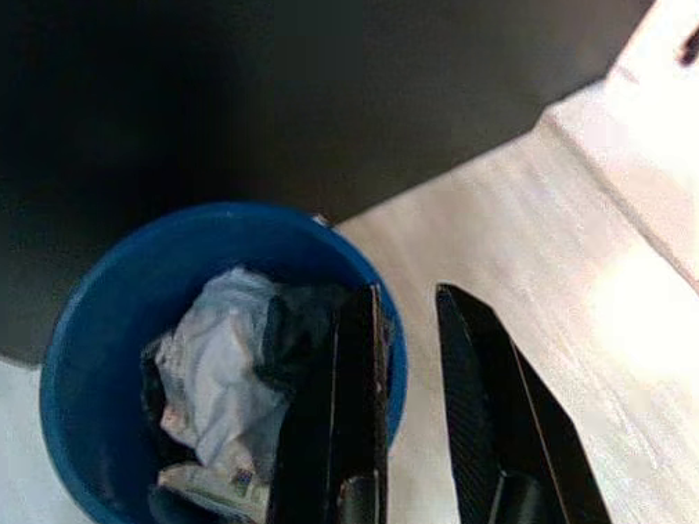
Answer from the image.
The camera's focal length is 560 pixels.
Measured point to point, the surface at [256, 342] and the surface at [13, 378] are 33 centimeters apart.
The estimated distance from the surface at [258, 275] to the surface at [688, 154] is 66 centimeters.
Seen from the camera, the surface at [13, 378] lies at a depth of 67 centimeters.
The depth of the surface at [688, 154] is 81 centimeters.
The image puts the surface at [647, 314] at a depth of 72 centimeters.
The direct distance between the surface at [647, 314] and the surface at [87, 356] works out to 65 centimeters.
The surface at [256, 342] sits 55 centimeters from the camera.
